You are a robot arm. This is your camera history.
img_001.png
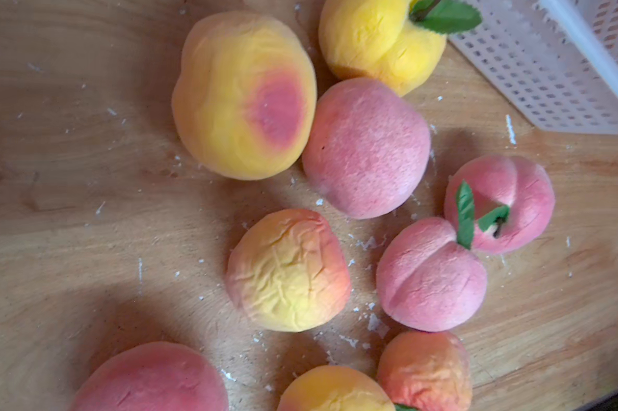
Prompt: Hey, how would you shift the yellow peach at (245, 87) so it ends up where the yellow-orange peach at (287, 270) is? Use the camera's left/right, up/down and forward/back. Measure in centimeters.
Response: right by 1.8 centimetres, down by 7.9 centimetres, forward by 2.2 centimetres

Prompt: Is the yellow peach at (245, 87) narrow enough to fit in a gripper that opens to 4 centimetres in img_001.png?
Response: nope

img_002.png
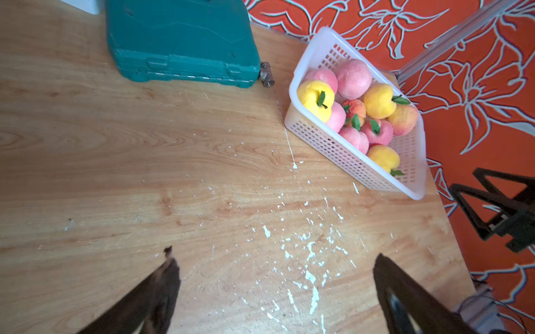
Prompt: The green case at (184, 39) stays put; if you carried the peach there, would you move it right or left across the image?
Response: left

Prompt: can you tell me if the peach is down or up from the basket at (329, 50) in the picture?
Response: down

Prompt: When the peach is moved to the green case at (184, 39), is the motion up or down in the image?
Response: up

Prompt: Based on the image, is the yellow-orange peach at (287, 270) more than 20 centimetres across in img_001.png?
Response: nope

